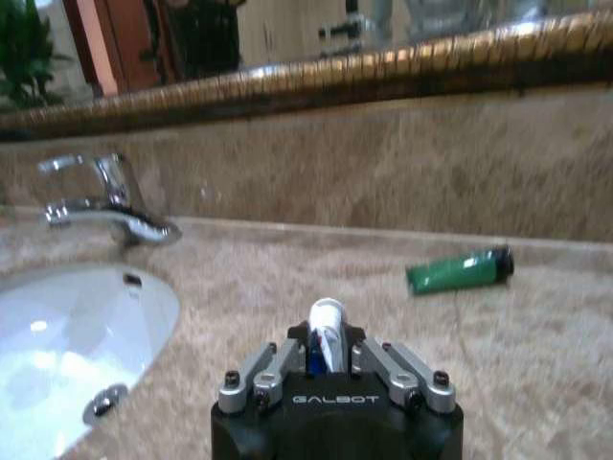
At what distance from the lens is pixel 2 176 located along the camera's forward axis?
2.644ft

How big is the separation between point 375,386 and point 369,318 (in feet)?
0.58

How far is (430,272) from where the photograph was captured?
32.5 cm

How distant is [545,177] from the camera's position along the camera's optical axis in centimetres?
34.4

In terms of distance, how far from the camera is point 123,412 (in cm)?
25.4

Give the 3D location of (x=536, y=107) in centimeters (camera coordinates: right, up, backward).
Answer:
(24.3, 10.4, -33.0)

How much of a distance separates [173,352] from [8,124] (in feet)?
2.48

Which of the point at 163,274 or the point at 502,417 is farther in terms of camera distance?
the point at 163,274

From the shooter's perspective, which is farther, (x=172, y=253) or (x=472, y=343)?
(x=172, y=253)

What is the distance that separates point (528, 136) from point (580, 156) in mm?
52

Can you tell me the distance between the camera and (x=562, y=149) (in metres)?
0.33

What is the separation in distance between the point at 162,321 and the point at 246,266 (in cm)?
11.3

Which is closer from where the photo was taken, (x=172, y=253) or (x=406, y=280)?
(x=406, y=280)

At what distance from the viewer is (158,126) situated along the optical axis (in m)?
0.55

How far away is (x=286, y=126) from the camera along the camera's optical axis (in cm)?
45.0

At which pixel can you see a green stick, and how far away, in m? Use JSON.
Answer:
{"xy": [460, 272], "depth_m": 0.318}

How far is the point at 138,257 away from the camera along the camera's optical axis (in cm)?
49.5

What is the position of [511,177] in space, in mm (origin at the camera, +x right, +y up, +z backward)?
(234, 51, -357)

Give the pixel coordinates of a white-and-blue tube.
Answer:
(326, 338)
